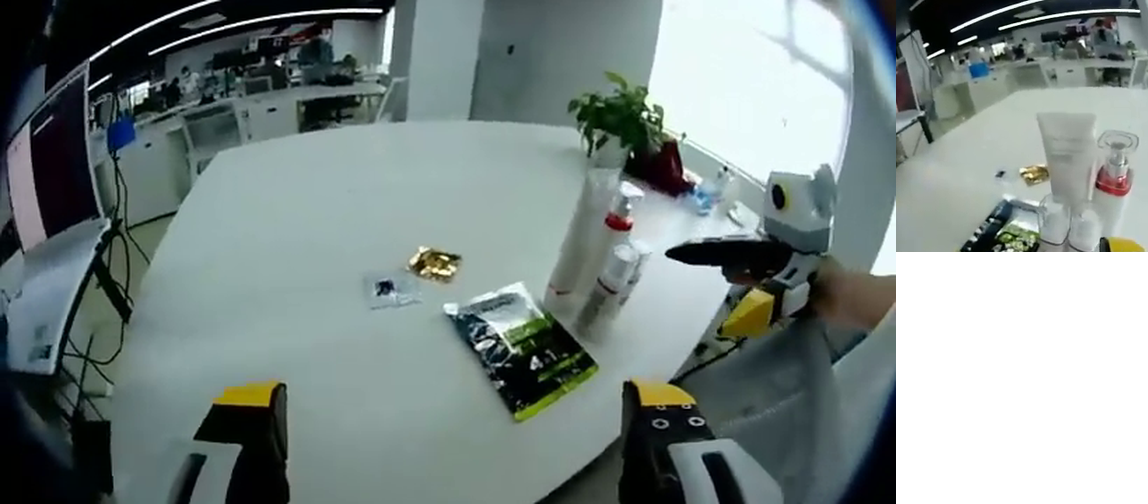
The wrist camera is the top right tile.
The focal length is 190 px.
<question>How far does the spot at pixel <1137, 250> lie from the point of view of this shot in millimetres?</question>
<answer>68</answer>
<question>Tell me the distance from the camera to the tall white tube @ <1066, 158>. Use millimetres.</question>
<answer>188</answer>
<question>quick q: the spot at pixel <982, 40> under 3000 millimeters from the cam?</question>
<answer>No</answer>
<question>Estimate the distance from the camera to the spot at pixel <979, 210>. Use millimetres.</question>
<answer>325</answer>
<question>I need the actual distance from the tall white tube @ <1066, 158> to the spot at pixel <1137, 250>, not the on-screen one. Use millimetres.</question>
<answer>124</answer>
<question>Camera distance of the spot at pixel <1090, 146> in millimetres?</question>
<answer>175</answer>
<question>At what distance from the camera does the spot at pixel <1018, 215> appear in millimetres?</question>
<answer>297</answer>
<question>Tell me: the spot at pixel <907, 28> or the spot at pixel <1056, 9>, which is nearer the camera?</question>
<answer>spot at pixel <907, 28></answer>
